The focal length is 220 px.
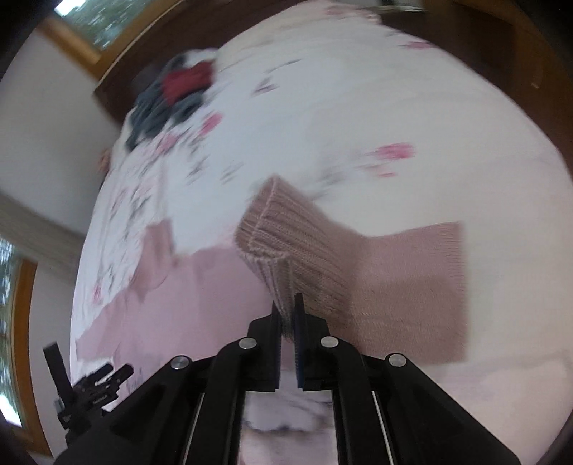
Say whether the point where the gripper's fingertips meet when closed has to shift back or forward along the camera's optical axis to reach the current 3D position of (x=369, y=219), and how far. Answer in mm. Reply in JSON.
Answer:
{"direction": "forward", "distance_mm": 92}

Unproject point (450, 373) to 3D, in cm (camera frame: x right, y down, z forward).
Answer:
(14.6, 11.7, 13.0)

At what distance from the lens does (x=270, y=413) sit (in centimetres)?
19.4

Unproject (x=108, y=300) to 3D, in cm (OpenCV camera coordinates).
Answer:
(-55.8, 17.8, 49.9)

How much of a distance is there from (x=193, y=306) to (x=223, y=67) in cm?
94.4

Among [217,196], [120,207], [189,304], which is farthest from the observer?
[120,207]

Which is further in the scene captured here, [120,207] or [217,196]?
[120,207]

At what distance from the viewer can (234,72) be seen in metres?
0.608

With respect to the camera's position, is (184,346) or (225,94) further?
(225,94)

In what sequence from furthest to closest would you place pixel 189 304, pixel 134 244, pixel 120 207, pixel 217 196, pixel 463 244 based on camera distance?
pixel 120 207
pixel 134 244
pixel 217 196
pixel 189 304
pixel 463 244

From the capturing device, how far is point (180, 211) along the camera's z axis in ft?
1.442

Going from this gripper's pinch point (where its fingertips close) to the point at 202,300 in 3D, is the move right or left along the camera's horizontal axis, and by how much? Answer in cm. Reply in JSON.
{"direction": "left", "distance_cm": 13.2}

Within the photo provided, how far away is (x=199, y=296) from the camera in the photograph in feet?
1.039

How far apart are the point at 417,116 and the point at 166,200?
56.4cm

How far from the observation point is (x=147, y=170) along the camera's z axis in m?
0.643

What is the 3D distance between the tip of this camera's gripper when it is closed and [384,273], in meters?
0.108

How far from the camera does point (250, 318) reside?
9.99 inches

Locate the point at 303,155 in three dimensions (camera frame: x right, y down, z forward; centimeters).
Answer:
(2.1, -12.6, 29.6)

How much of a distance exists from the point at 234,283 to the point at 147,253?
1.046ft

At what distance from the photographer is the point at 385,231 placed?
0.209 m

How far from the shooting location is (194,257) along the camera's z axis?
35.2cm

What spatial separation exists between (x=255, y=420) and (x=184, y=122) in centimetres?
84.1

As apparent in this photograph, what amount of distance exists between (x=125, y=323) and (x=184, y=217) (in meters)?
0.326

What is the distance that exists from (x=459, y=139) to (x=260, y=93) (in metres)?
0.456

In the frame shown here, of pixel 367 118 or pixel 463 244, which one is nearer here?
pixel 463 244

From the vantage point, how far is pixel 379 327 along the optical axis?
176 mm

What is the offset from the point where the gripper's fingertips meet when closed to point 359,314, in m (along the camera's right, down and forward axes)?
(0.064, 0.028, 0.057)
